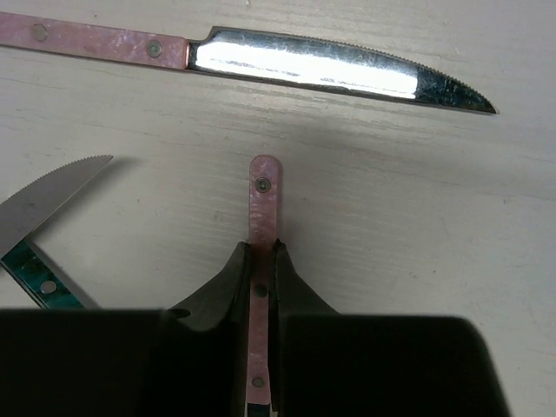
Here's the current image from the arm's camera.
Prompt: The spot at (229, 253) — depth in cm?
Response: 15.4

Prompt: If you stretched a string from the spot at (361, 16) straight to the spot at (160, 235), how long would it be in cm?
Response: 12.3

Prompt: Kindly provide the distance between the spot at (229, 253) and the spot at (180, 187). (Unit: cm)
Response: 3.6

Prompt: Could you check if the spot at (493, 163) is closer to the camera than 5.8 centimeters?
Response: no

